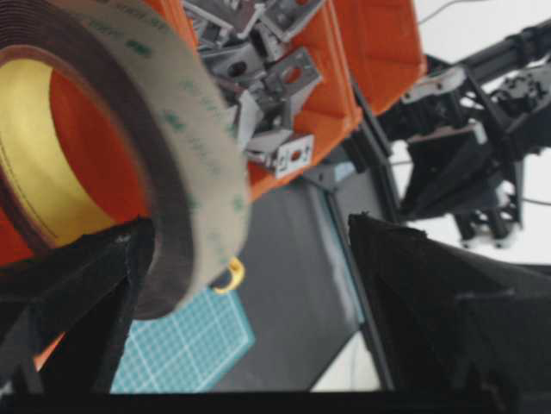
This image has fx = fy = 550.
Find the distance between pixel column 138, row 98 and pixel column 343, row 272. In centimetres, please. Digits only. 67.6
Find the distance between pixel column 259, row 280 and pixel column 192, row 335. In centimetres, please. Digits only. 11.6
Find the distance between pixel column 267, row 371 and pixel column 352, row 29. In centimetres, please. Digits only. 43.7
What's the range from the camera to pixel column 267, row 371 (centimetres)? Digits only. 66.5
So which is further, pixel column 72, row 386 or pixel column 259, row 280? pixel column 259, row 280
